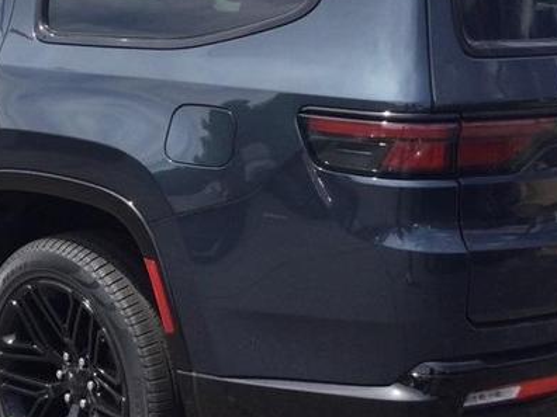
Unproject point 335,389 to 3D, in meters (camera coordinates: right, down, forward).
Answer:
(0.13, 0.41, 2.78)

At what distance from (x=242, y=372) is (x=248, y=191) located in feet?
1.45

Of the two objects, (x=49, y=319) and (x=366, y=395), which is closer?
(x=366, y=395)

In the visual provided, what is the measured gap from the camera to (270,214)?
9.05 ft

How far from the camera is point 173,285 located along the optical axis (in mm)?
2946

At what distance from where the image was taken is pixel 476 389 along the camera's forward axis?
2.73 meters

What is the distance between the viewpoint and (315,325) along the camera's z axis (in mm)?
2761

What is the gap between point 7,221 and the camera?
11.6 ft

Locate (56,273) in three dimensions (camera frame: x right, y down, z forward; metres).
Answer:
(-0.60, 0.18, 3.23)

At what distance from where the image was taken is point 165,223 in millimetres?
2927

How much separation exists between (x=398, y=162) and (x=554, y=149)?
0.42 meters

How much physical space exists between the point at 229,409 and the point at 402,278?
59 centimetres

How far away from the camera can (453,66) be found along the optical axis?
2.66 metres

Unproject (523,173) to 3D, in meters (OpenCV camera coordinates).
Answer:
(0.55, -0.08, 2.75)

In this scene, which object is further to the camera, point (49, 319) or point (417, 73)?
point (49, 319)

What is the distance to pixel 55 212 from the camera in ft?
11.4

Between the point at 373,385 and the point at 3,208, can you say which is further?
the point at 3,208

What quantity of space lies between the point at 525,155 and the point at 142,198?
3.00 feet

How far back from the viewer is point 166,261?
9.65ft

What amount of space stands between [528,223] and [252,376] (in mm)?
730

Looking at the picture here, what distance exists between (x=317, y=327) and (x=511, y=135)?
61cm
